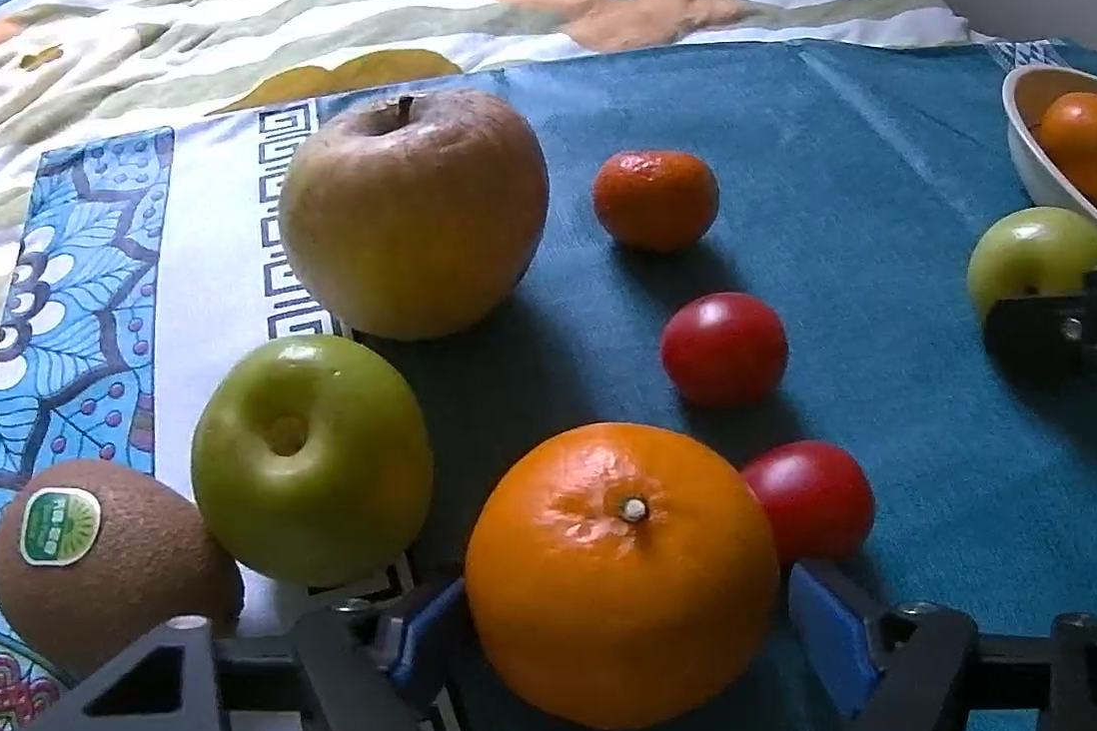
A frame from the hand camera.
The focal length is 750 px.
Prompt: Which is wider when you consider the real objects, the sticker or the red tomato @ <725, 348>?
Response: the red tomato

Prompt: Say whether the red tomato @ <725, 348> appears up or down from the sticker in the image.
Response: up

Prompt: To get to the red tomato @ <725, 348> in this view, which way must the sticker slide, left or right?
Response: right

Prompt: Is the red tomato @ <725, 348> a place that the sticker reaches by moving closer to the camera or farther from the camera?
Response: farther

